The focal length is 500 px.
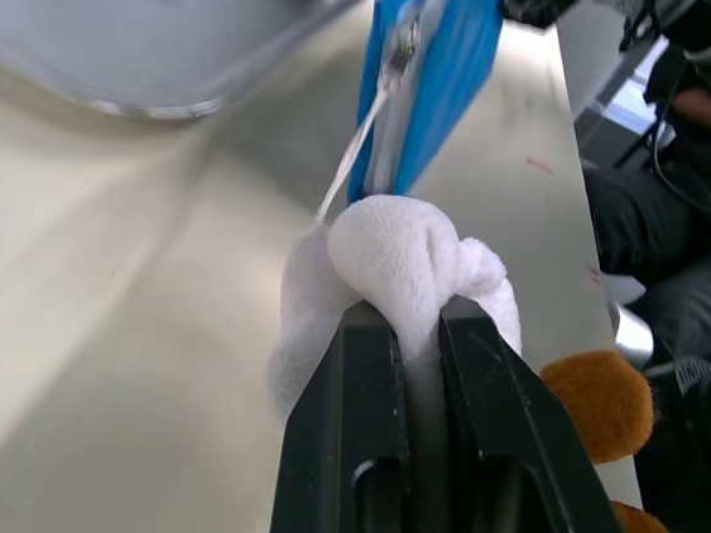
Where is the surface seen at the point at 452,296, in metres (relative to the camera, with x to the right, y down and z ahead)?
(0.017, 0.005, 0.085)

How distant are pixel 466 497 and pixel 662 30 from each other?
43.5 centimetres

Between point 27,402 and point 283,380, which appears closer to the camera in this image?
point 283,380

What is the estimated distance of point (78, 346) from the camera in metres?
0.138

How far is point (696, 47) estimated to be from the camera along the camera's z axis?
0.384 metres

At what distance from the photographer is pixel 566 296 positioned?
236 millimetres

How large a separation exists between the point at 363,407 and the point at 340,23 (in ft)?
1.227

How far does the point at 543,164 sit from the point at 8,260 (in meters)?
0.304

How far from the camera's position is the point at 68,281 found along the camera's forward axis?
151mm

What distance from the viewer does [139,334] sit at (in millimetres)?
147

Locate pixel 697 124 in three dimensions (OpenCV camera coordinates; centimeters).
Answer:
(59.0, -24.5, 83.0)

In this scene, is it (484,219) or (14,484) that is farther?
(484,219)

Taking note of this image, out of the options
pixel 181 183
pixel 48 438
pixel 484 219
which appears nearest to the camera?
pixel 48 438

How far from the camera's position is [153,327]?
149mm

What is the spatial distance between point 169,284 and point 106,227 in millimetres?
32

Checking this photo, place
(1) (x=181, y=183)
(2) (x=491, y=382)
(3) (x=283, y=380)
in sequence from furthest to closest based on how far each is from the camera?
(1) (x=181, y=183) > (3) (x=283, y=380) > (2) (x=491, y=382)

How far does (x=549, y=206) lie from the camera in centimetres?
29.2

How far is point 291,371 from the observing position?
0.301 feet

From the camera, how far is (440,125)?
20.3 cm

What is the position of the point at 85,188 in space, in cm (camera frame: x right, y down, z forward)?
(-9.8, -2.8, 17.8)

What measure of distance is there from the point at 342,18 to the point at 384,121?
264mm
